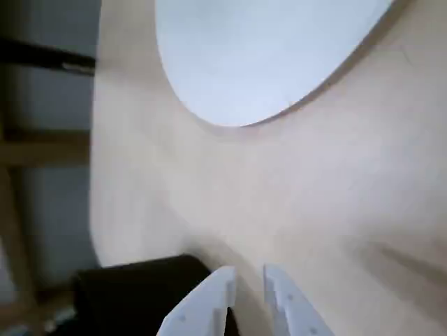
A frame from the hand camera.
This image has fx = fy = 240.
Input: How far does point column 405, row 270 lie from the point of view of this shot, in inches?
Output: Depth: 4.2 in.
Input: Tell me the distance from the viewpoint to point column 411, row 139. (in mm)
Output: I'd say 101 mm.
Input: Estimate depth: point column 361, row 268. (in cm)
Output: Point column 361, row 268 sits about 11.8 cm away.
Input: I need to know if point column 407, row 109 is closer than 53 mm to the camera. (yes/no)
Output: no
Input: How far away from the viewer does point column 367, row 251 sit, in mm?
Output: Somewhere near 116 mm.
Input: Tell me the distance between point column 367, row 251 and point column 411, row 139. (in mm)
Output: Just about 54 mm.
